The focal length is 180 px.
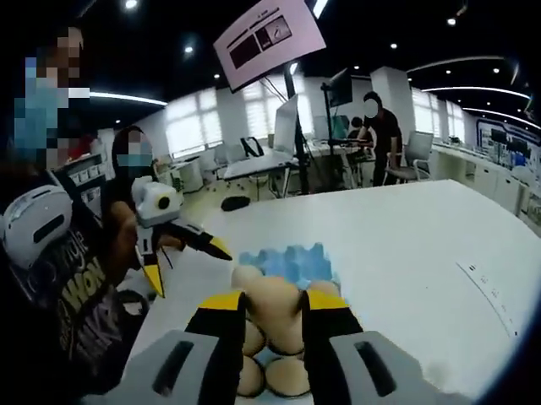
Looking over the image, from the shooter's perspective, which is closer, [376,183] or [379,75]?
[376,183]

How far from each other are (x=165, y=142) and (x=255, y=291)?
4.907 meters

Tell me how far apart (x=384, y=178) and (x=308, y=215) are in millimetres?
2171

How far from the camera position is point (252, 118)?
3.748 m

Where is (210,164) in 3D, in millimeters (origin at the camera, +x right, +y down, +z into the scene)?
(-1447, -998, 3844)

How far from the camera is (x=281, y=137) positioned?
74.3cm

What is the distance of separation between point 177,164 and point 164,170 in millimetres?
784

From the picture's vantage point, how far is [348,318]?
0.068 meters

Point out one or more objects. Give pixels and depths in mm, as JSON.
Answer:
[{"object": "egg tray", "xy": [287, 257], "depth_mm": 297}]

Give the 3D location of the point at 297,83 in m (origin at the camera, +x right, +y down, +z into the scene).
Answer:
(0.578, -2.897, 3.390)

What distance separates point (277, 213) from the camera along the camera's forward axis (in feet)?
1.700

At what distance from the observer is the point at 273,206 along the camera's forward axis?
57.5cm

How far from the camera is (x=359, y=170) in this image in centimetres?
223.2

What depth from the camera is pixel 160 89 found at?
296.9 cm

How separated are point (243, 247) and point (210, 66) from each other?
4137 millimetres

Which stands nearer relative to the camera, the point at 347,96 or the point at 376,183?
the point at 347,96

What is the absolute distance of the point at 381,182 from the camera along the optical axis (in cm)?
212.4

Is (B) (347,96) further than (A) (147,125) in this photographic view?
No
